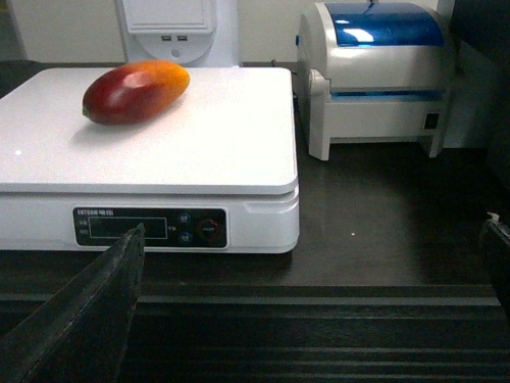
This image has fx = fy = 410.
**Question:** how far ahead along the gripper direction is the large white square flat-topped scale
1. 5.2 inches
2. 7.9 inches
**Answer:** 2

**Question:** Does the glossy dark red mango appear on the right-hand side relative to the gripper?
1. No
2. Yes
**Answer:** 1

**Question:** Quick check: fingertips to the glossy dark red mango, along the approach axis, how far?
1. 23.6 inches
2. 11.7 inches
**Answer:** 2

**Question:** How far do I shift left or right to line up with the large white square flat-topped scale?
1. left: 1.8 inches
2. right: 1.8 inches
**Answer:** 1

